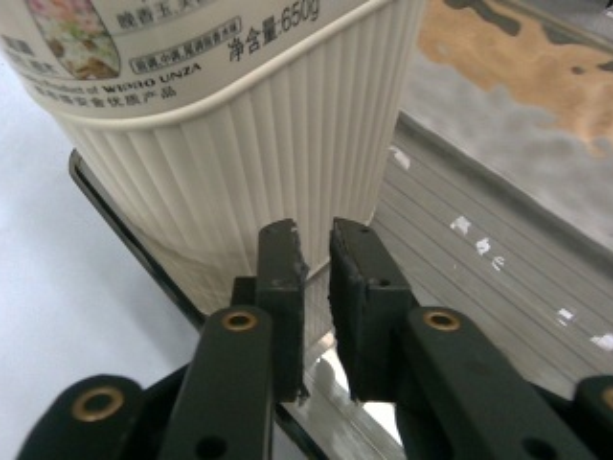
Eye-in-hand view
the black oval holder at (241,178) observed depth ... Can't see any black oval holder
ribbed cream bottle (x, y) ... (255,123)
